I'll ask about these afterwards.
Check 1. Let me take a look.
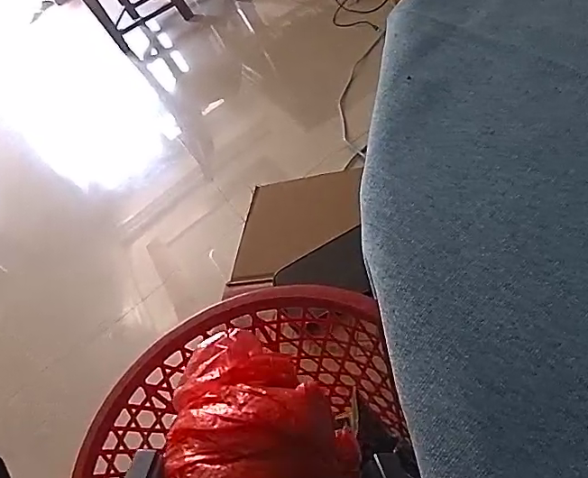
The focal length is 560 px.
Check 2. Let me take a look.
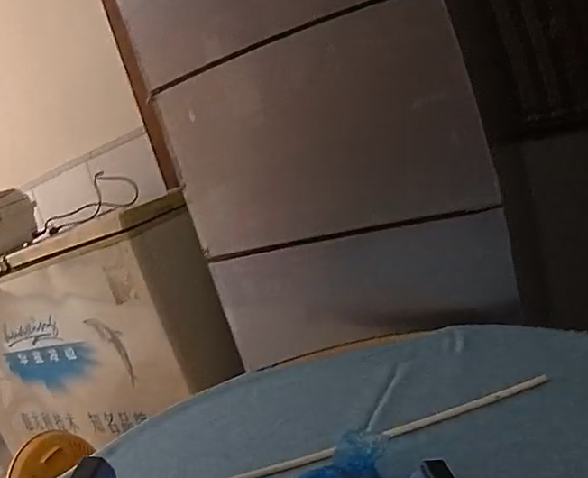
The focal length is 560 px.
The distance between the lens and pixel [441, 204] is 865 mm.
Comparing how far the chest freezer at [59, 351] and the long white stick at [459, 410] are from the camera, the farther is the chest freezer.
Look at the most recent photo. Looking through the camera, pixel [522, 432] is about 530 mm away.
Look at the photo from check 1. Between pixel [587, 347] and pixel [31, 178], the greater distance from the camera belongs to pixel [31, 178].
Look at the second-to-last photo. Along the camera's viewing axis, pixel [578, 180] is 206 mm out.
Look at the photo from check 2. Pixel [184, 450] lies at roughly 700 mm from the camera.
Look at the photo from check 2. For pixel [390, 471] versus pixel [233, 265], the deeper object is pixel [233, 265].
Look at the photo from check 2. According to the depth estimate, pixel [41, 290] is 1447 mm from the camera.
